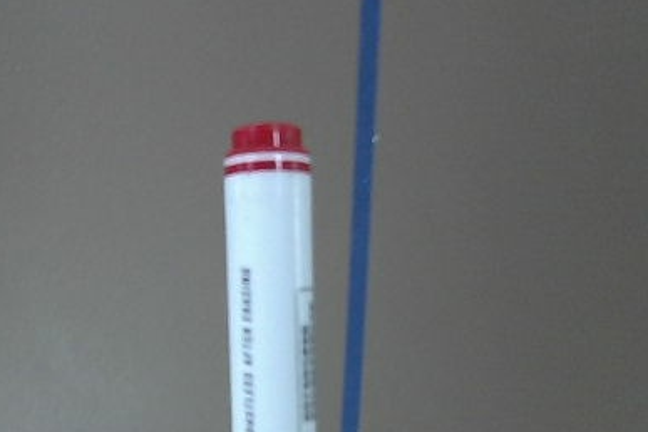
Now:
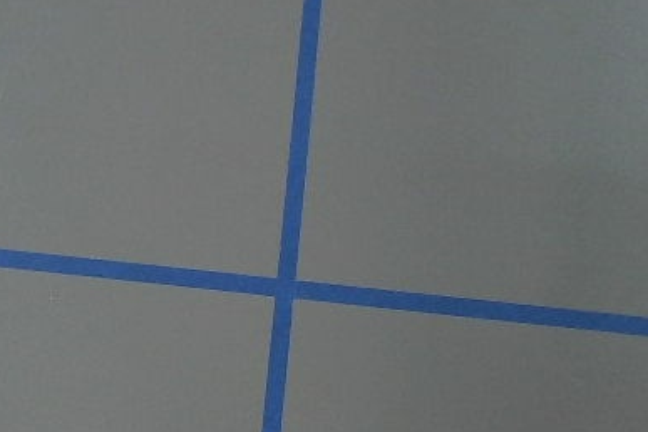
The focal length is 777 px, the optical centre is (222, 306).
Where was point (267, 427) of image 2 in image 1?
[357, 43]
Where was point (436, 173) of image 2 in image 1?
out of view
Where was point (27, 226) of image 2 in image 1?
out of view
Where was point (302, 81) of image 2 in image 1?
out of view
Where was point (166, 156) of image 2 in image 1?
out of view
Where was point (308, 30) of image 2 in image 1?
out of view
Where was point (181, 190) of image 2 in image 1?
out of view
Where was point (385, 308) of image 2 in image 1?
out of view
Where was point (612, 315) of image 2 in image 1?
out of view
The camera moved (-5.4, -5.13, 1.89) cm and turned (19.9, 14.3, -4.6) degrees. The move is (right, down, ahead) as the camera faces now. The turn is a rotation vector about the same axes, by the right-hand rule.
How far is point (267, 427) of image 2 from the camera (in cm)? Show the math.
Match in image 1: (357, 43)
Lens distortion: small
Without the rotation = (357, 43) rotated by (-19.9, -14.3, 4.6) degrees = (167, 328)
Parallax in x = 167 - 267 = -100 px
Pixels from centre = 167 - 222 = -55 px
Depth = (focal length × move right - pixels from centre × move ahead) / parallax = (777 × (-5.4) - (-55) × 1.89) / (-100) = (-4195.8 - (-103.95)) / (-100) = -4091.85 / (-100) = 40.9 cm
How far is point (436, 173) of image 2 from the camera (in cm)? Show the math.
Match in image 1: out of view, so can't triangulate
Depth by eye ≈ 41.8 cm
